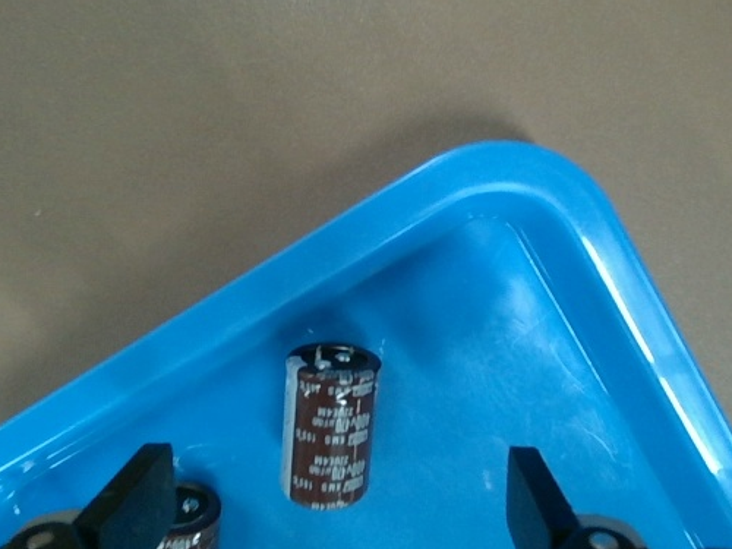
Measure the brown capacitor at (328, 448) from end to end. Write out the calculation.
True size ≈ 5.2 cm
Opposite edges: (326, 510), (334, 343)
Size in pixels = √((334 − 326)² + (510 − 343)²) = 167 px
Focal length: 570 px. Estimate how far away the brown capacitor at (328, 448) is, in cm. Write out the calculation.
Distance from the camera = focal length × true size ÷ size in pixels = 570 × 5.2 ÷ 167 = 17.7 cm
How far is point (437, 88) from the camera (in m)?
0.18
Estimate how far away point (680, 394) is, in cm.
16.1
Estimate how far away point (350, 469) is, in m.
0.18
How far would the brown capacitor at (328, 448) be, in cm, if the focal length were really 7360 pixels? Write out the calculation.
Distance from the camera = focal length × true size ÷ size in pixels = 7360 × 5.2 ÷ 167 = 229.2 cm
